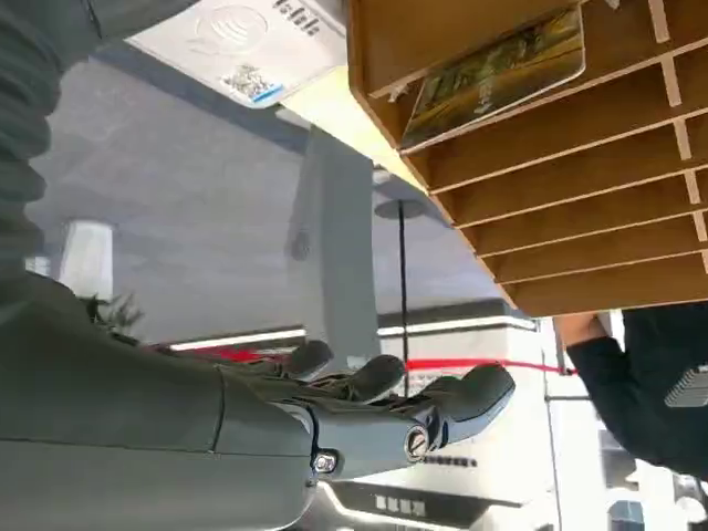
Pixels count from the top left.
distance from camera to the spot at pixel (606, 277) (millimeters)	247
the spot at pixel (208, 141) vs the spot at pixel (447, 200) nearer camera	spot at pixel (447, 200)
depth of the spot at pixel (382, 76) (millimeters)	179
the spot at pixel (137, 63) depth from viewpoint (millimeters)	1389
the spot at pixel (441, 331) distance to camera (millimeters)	5442
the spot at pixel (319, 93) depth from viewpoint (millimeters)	295
